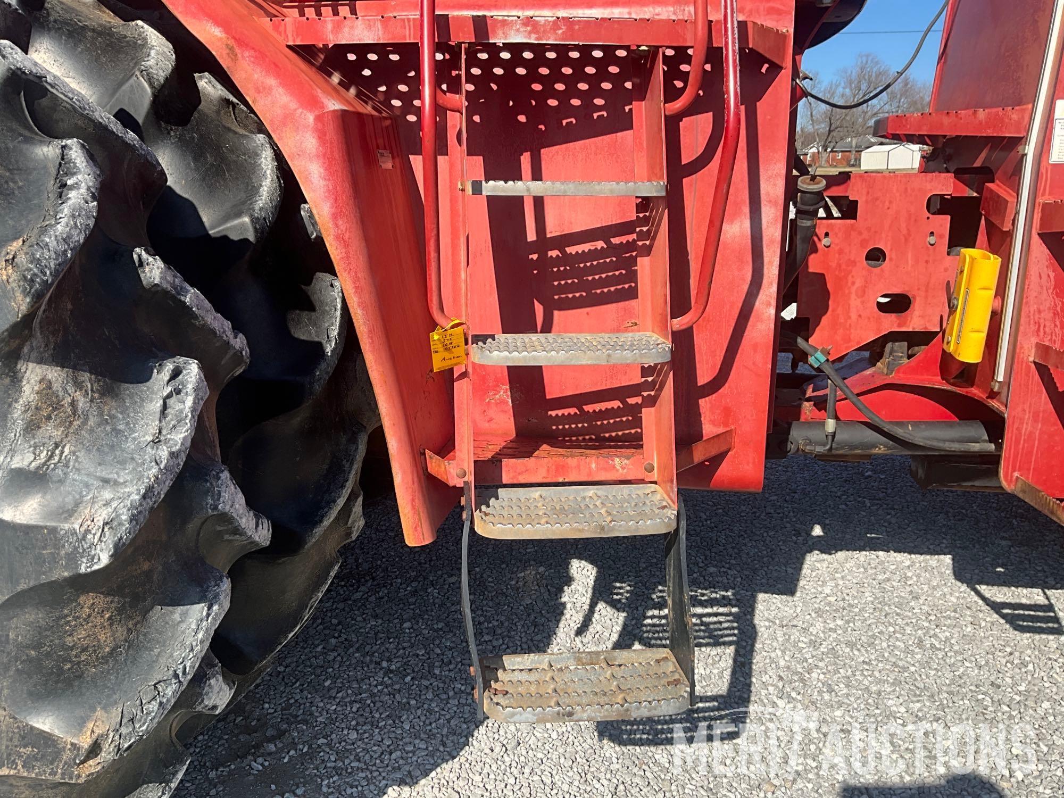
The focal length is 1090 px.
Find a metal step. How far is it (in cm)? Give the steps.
Pixel: (584, 686)
Opposite edges: (484, 688), (688, 684)
Span in the image = sqrt((688 - 484)^2 + (688 - 684)^2) = 204 px
True span: about 37.2 cm
Distance from the camera = focal length * true span / span in the image = 1090 * 37.2 / 204 = 198.8 cm
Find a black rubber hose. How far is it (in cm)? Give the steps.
Pixel: (873, 416)
Opposite edges: (795, 337), (984, 452)
Span in the image = sqrt((984 - 795)^2 + (452 - 337)^2) = 221 px
True span: about 49.3 cm
Distance from the camera = focal length * true span / span in the image = 1090 * 49.3 / 221 = 243.2 cm
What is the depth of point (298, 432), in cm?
201.4
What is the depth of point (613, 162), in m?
2.112
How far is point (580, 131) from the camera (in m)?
2.102
